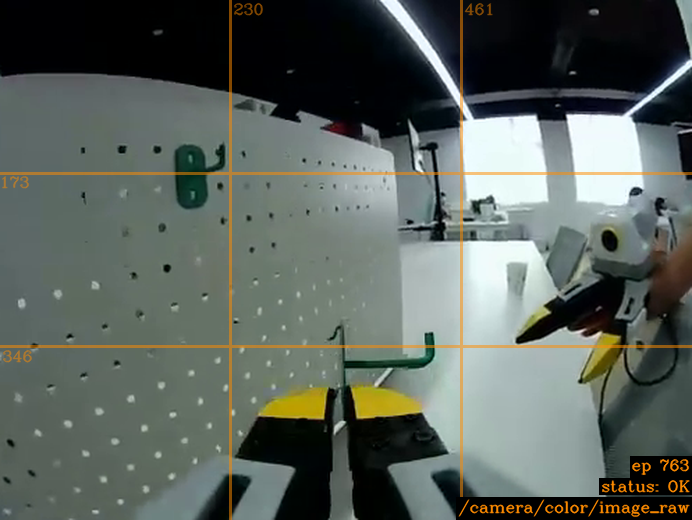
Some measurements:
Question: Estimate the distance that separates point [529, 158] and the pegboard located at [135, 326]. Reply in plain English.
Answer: A straight line from point [529, 158] to the pegboard located at [135, 326] would be 5.91 meters long.

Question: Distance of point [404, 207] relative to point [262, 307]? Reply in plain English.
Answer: Point [262, 307] and point [404, 207] sit about 5.03 meters from each other.

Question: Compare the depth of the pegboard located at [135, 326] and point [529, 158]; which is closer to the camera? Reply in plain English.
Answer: In the depth comparison of the pegboard located at [135, 326] and point [529, 158], the closer one is the pegboard located at [135, 326].

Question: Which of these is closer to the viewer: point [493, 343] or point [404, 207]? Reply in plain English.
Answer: Of point [404, 207] and point [493, 343], the one nearer the lens is point [493, 343].

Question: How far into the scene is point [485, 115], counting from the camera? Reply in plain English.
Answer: The z-distance from the camera to point [485, 115] is 4.58 meters.

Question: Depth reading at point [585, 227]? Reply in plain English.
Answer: From where the picture was taken, point [585, 227] is about 4.10 meters away.

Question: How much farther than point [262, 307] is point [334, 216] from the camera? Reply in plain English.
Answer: With point [262, 307] set to zero depth, point [334, 216] sits at 0.09 meters.

